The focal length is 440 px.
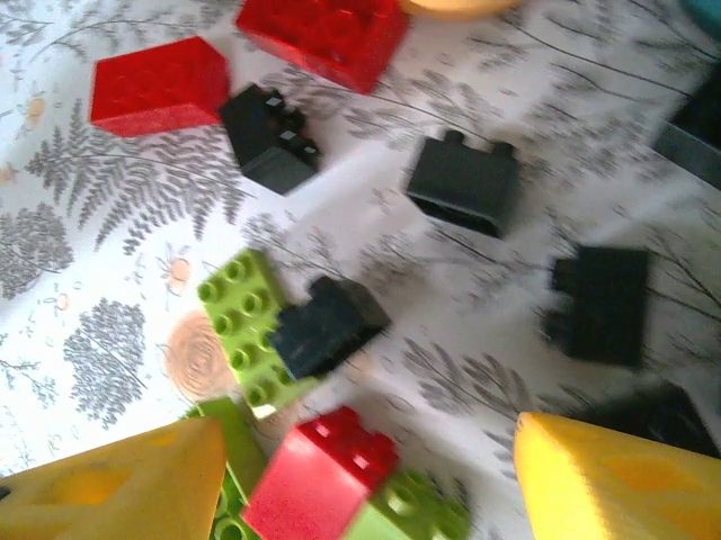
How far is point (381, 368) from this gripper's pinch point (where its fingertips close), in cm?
7.3

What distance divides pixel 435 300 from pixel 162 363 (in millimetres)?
131

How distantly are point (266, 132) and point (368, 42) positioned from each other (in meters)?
0.049

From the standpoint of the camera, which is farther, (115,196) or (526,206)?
(115,196)

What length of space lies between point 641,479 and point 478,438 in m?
0.083

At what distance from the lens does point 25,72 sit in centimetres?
26.7

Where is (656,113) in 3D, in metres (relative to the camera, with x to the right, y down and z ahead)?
(0.096, -0.051, 0.142)

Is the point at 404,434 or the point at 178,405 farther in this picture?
the point at 178,405

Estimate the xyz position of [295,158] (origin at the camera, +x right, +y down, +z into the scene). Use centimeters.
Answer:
(-2.6, -4.2, 16.5)

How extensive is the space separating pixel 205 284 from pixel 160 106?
3.22 inches

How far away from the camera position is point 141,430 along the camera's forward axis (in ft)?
0.668

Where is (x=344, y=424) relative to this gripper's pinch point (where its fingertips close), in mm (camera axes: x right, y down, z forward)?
(-8, 18, 58)

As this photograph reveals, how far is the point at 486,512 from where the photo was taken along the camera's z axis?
147 millimetres

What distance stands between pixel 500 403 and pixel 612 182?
83 mm

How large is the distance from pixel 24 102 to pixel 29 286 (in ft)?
0.375

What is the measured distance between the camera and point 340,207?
18.0 centimetres

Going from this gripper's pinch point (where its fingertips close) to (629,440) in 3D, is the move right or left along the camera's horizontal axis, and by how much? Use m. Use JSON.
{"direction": "right", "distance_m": 0.045}

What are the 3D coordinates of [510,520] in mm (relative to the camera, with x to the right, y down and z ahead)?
(49, 83, 144)

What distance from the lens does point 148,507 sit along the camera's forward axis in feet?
0.205

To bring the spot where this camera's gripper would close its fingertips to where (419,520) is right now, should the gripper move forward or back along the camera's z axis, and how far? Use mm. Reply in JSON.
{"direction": "forward", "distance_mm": 37}

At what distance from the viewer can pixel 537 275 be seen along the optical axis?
150 mm

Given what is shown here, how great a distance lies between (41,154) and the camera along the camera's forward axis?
0.830 ft

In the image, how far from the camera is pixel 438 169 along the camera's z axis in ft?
0.440

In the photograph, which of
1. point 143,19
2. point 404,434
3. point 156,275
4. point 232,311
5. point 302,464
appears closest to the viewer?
point 302,464

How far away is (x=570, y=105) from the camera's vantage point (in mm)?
152

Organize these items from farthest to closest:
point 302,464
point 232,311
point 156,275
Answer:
point 156,275, point 232,311, point 302,464

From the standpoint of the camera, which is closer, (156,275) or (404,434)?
(404,434)
